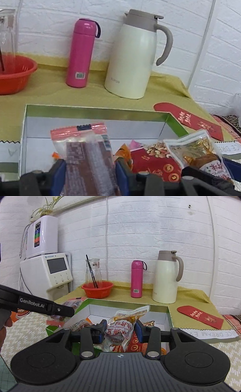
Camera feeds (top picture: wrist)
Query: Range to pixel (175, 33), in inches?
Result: Around 27.5 in
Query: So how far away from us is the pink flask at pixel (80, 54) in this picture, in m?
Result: Around 0.548 m
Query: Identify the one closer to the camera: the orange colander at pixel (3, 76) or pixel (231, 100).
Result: The orange colander at pixel (3, 76)
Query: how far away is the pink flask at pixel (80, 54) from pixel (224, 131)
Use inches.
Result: Around 19.4 in
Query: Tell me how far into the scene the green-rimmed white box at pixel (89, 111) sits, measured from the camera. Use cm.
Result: Around 34.1 cm
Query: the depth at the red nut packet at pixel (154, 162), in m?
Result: Around 0.286 m
